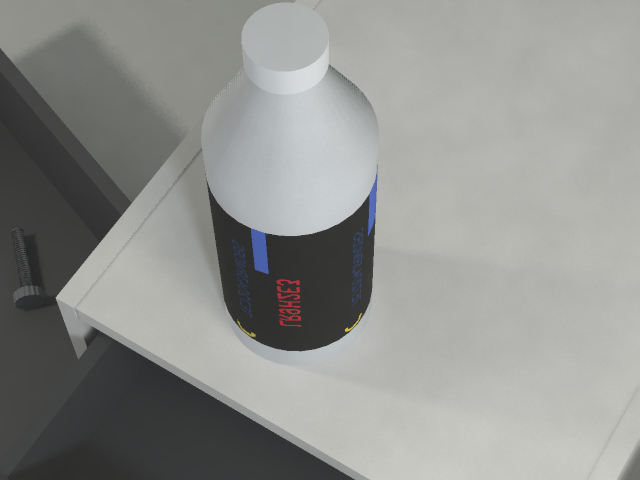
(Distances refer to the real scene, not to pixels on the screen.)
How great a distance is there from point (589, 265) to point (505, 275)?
0.130 ft

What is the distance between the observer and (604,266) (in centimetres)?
65.3

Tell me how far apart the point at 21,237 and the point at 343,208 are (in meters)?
0.650

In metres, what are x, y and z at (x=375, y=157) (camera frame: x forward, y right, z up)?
(0.527, 0.021, 0.031)

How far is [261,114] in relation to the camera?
19.55 inches

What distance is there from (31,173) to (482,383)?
64.6 cm

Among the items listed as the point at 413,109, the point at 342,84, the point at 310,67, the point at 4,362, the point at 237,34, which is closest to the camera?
the point at 310,67

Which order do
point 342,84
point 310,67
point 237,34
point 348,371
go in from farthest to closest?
1. point 237,34
2. point 348,371
3. point 342,84
4. point 310,67

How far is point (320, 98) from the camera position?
19.54 inches

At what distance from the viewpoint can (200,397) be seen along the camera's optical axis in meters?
0.707

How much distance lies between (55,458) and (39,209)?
1.693 ft

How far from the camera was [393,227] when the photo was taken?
665 mm

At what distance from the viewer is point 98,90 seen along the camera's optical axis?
4.010 feet

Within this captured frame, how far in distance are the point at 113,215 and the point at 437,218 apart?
427 millimetres

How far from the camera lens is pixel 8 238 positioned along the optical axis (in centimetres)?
114.4

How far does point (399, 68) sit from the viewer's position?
28.04 inches

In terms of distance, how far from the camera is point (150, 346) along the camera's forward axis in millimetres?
635

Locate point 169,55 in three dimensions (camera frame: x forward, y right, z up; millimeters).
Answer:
(1241, -133, 163)

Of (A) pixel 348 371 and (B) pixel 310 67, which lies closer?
(B) pixel 310 67

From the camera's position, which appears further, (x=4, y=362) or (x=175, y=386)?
(x=4, y=362)

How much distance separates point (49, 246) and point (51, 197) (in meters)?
0.047

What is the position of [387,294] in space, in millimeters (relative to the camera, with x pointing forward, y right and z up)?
(647, 31, -25)

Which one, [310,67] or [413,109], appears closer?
[310,67]
